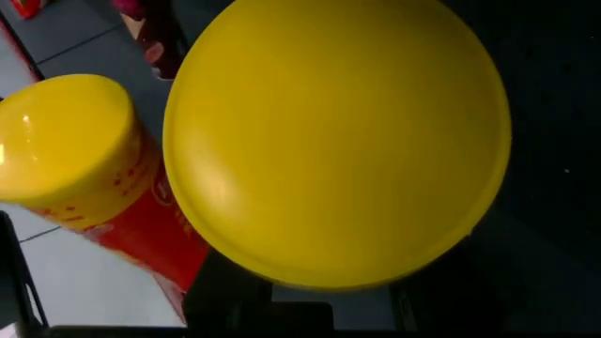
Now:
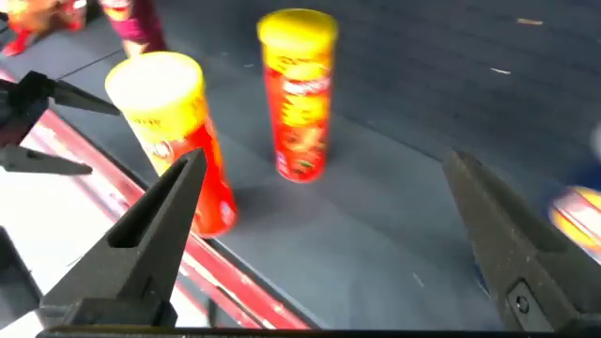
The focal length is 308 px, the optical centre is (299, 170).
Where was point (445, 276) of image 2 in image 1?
out of view
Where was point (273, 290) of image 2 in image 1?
out of view
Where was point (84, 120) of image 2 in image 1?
hidden
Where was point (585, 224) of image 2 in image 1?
out of view
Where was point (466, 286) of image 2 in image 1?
out of view
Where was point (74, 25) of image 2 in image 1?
out of view
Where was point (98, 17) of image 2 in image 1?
out of view
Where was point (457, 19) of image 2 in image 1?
out of view
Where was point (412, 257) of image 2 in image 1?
out of view
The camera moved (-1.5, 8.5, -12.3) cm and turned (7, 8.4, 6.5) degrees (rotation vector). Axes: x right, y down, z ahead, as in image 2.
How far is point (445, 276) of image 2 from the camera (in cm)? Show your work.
In image 1: out of view, so can't triangulate
Depth by eye ≈ 34.2 cm
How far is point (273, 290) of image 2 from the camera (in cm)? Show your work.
In image 1: out of view, so can't triangulate
Depth by eye ≈ 32.8 cm
